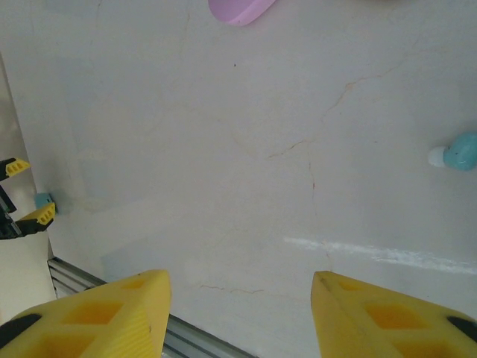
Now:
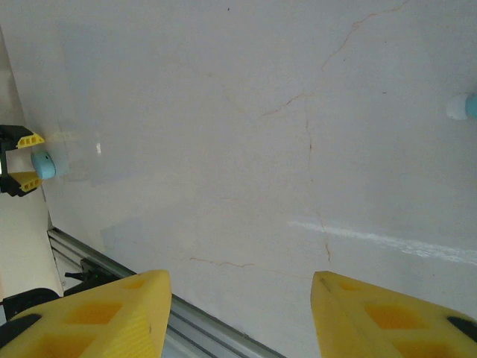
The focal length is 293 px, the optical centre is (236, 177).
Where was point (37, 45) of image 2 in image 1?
[43, 83]
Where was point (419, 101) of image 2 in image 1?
[405, 149]
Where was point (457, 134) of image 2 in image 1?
[438, 178]
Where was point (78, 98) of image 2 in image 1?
[85, 134]
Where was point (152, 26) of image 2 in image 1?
[162, 74]
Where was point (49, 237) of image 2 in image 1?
[49, 267]
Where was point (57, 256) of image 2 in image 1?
[58, 285]
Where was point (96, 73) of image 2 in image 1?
[105, 112]
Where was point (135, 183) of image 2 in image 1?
[144, 214]
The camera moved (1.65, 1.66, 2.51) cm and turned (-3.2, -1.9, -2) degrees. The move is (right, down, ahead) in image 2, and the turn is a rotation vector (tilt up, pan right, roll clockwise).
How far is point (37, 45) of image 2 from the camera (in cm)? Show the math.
Match in image 1: (43, 83)
Lens distortion: small
With the camera's turn undone = (43, 83) rotated by (3.2, 1.9, 2) degrees = (57, 60)
Disparity in x = 57 - 37 = 20 px
Pixels from centre = 57 - 236 = -179 px
Depth = (focal length * move right - pixels from centre * move ahead) / disparity = (293 * 1.65 - (-179) * 2.51) / 20 = (483.45 - (-449.29)) / 20 = 932.74 / 20 = 46.6 cm
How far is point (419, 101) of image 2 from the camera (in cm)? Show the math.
Match in image 1: (405, 149)
Lens distortion: small
With the camera's turn undone = (405, 149) rotated by (3.2, 1.9, 2) degrees = (421, 138)
Disparity in y = 138 - 101 = 37 px
Pixels from centre = 138 - 177 = -39 px
Depth = (focal length * move down - pixels from centre * move ahead) / disparity = (293 * 1.66 - (-39) * 2.51) / 37 = (486.38 - (-97.89)) / 37 = 584.27 / 37 = 15.8 cm
